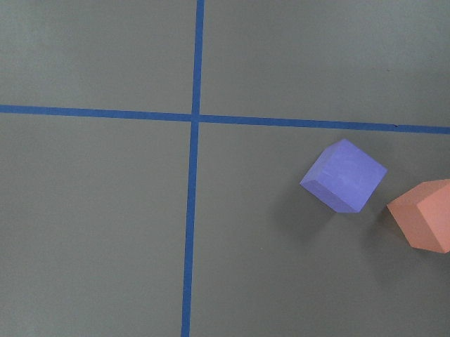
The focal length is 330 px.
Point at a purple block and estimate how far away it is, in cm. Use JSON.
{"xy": [344, 177], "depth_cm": 35.8}
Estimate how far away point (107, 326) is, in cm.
38.1
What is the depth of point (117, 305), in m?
0.384
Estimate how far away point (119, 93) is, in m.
0.414
